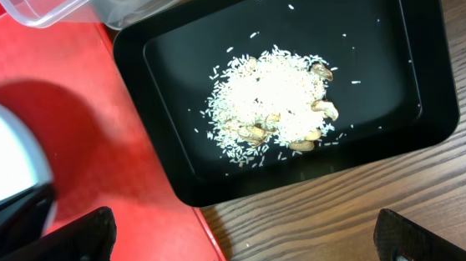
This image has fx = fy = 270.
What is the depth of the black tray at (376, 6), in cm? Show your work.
Physical size ≈ 27.2 cm
Edges: (139, 113), (444, 34)
Size in the image = sqrt((444 - 139)^2 + (113 - 34)^2) = 315 px
Distance = focal length * physical size / size in the image = 270 * 27.2 / 315 = 23.3 cm
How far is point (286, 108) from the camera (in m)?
0.27
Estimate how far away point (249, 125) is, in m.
0.28
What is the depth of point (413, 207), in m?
0.29
